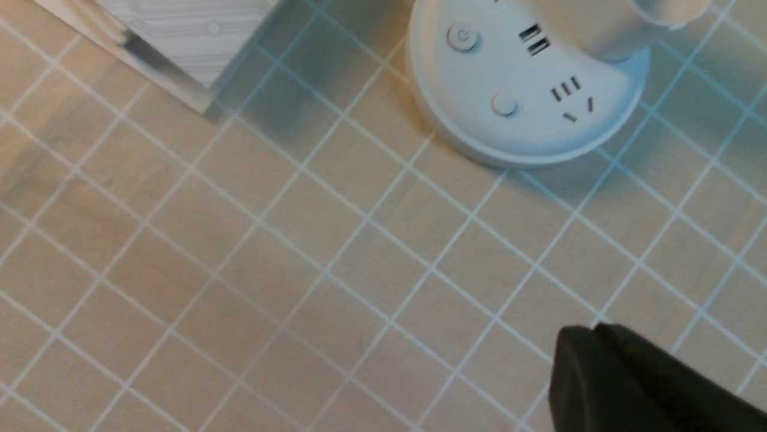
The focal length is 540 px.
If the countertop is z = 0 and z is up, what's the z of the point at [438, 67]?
Around 29mm

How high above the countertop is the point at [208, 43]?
Around 36mm

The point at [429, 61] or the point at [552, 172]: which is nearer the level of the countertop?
The point at [552, 172]

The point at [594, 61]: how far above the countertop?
Around 30mm

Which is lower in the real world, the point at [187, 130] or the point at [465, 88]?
The point at [187, 130]

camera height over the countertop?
Around 309mm

